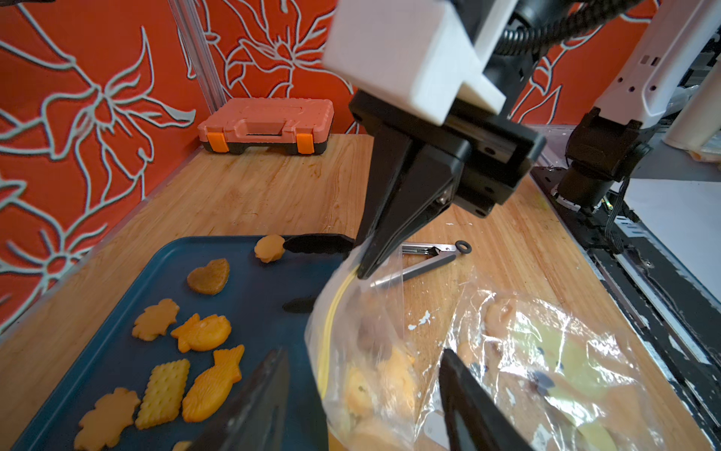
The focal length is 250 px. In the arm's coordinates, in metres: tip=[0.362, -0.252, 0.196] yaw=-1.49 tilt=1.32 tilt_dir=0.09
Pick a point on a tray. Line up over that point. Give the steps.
Tray: pixel (254, 304)
Going straight down, the gripper lands at: (374, 450)
Offset right in the picture: about -0.140 m
Offset up in the picture: about 0.126 m
Picture right, in the arm's axes = (cos(yaw), sin(yaw)) = (cos(-1.49), sin(-1.49)) = (0.081, -0.997)
Picture up, in the arm's axes = (-sin(yaw), cos(yaw)) = (0.997, 0.081)
Move = offset right * picture right + offset up * picture up = -0.140 * (0.081, -0.997) + 0.126 * (0.997, 0.081) = (0.114, 0.150) m
Goal = tip + move = (0.362, -0.252) + (0.114, 0.150) = (0.476, -0.102) m
Distance to move = sqrt(0.114^2 + 0.150^2) = 0.188 m
Lined up before moving (within 0.02 m)? 0.188 >= 0.02, so no
